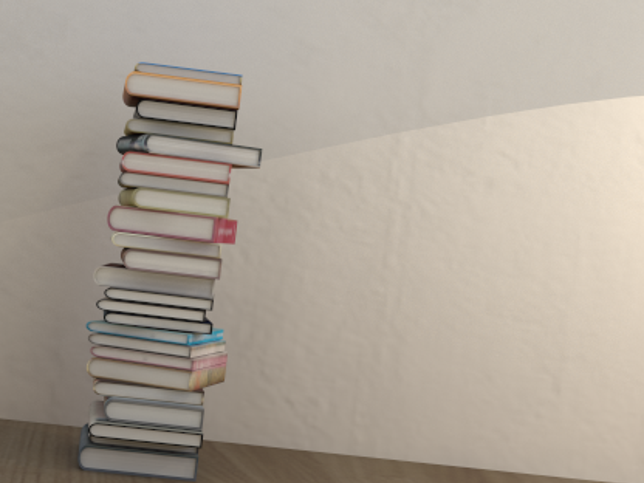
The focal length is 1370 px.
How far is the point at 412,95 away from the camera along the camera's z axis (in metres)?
2.86

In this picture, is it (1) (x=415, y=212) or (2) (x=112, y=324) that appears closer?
(2) (x=112, y=324)

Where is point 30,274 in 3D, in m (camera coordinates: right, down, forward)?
(-0.59, 0.07, 2.74)

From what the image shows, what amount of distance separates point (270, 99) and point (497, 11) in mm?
520

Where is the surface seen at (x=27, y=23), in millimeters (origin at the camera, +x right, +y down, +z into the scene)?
(-598, -440, 2733)

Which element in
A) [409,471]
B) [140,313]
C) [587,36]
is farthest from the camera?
[587,36]

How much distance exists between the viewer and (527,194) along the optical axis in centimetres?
291

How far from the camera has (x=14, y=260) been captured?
274 cm

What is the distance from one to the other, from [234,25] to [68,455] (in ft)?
3.09

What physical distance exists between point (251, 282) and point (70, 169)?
435mm

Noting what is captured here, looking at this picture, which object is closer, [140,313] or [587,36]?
[140,313]

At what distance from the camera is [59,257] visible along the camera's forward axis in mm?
2754

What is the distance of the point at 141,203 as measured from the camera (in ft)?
7.66

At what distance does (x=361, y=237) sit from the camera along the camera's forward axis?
2853 millimetres

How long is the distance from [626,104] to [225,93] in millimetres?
1001

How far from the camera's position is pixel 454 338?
2887 mm

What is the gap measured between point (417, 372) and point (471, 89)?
60 cm

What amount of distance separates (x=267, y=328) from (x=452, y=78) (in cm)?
65

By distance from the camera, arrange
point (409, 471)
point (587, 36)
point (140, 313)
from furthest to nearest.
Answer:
1. point (587, 36)
2. point (409, 471)
3. point (140, 313)

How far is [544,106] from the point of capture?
291cm

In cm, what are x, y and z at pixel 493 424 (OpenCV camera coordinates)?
(35, 37, 290)

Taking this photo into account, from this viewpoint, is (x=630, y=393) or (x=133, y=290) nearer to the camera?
(x=133, y=290)

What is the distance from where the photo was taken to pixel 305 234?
2834 mm
